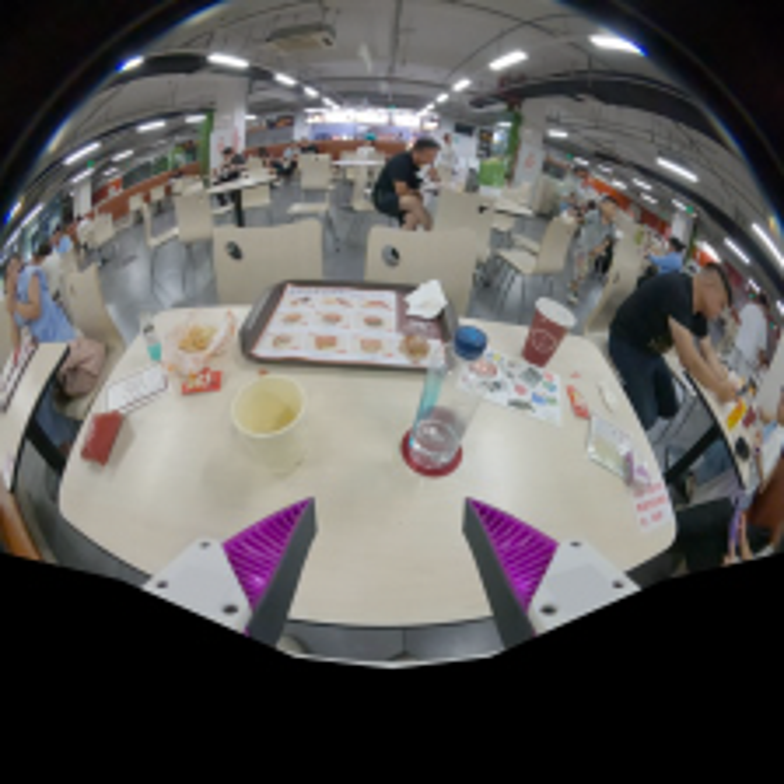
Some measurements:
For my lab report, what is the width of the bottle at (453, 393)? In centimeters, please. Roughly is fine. about 5 cm
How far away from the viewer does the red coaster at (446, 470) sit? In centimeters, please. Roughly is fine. about 41 cm
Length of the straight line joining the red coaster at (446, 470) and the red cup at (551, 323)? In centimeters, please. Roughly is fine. about 34 cm
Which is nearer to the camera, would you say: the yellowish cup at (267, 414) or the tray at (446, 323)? the yellowish cup
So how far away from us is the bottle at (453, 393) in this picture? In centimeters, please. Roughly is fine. about 29 cm
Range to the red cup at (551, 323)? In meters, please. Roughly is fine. about 0.52 m
